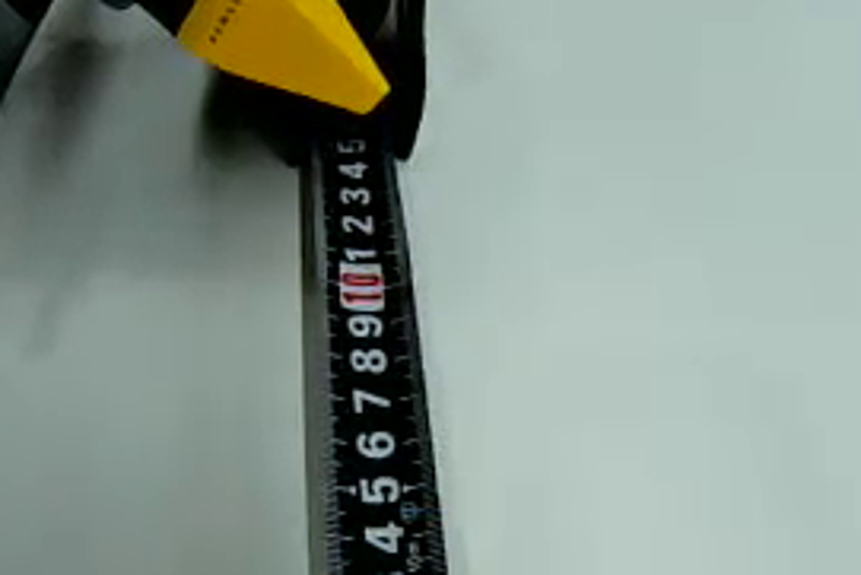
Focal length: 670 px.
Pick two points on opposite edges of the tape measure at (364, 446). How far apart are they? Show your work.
Real span: about 2.1 cm
Endpoints: (327, 449), (431, 441)
Apparent span = sqrt((431 - 327)^2 + (449 - 441)^2) = 104 px
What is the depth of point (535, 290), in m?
0.168
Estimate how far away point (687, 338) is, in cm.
16.1
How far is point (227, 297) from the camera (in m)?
0.168
